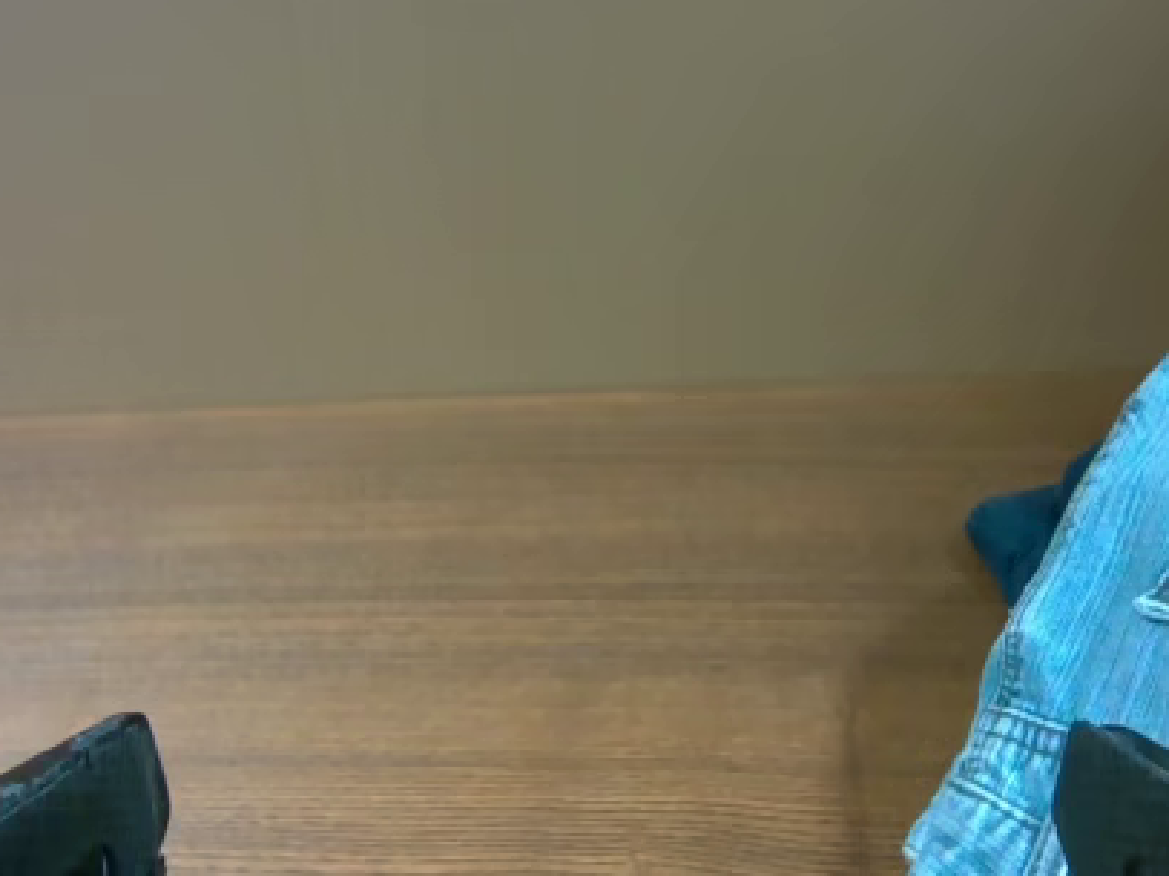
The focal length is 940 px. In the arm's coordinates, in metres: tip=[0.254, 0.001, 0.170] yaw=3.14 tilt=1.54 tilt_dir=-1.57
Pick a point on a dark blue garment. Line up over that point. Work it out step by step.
Dark blue garment: pixel (1015, 524)
Where the gripper would land: below the picture
Error right in the picture ≈ 0.161 m
Error up in the picture ≈ 0.286 m
Picture right, in the arm's axes = (cos(yaw), sin(yaw)) = (cos(3.14), sin(3.14)) = (-1.000, 0.002)
Picture up, in the arm's axes = (-sin(yaw), cos(yaw)) = (-0.002, -1.000)
Move = error right × picture right + error up × picture up = 0.161 × (-1.000, 0.002) + 0.286 × (-0.002, -1.000) = (-0.162, -0.286) m
Goal = tip + move = (0.254, 0.001) + (-0.162, -0.286) = (0.092, -0.285) m
Length of the move = √((-0.162)² + (-0.286)²) = 0.329 m
Lined up before moving (within 0.02 m)? 0.329 ≥ 0.02, so no
